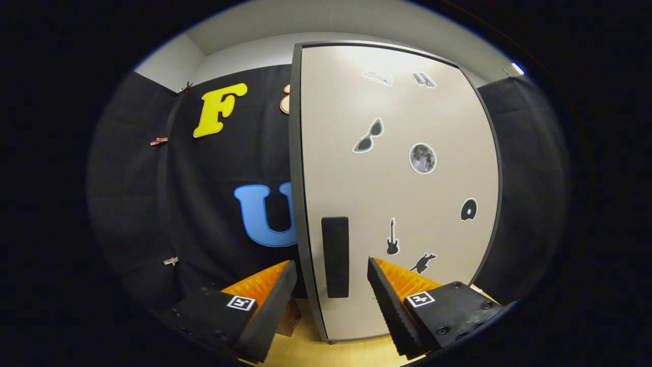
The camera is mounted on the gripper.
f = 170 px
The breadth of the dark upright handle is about 1.3 inches.
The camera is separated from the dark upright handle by 8.2 inches.
